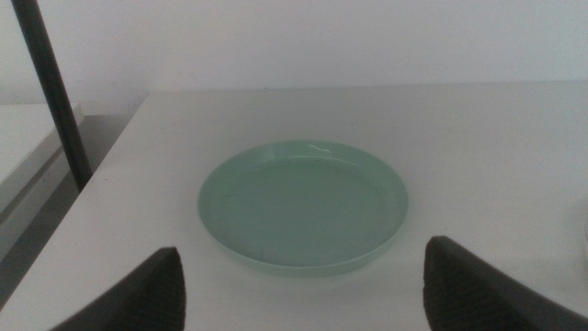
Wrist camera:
<question>Would the spot at pixel (444, 38) be more than 40 inches from the camera in this shot?
A: Yes
B: No</question>
<answer>B</answer>
<question>Which one is more distant from the lens: the spot at pixel (353, 81) or the spot at pixel (321, 222)?
A: the spot at pixel (353, 81)
B: the spot at pixel (321, 222)</question>
<answer>A</answer>
<question>I'm trying to figure out if the spot at pixel (489, 110) or the spot at pixel (414, 155) is closer to the camera. Which?
A: the spot at pixel (414, 155)
B: the spot at pixel (489, 110)</question>
<answer>A</answer>
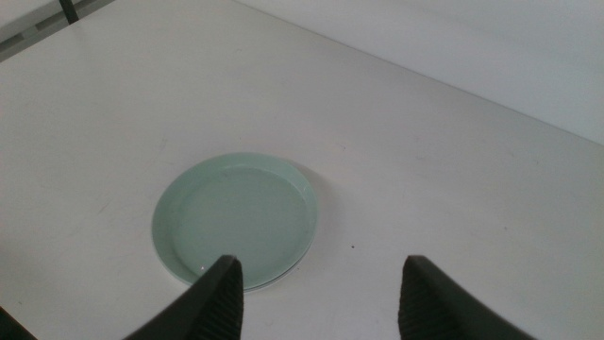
<question>Would the spot at pixel (348, 221) be more than 31 inches from the camera in this shot?
A: No
B: Yes</question>
<answer>A</answer>
<question>Which one is more distant from the lens: the spot at pixel (118, 15) or the spot at pixel (19, 302)?
A: the spot at pixel (118, 15)
B: the spot at pixel (19, 302)</question>
<answer>A</answer>
<question>I'm trying to figure out if the spot at pixel (210, 57) or the spot at pixel (364, 142) is closer to the camera. Which?
A: the spot at pixel (210, 57)
B: the spot at pixel (364, 142)</question>
<answer>B</answer>
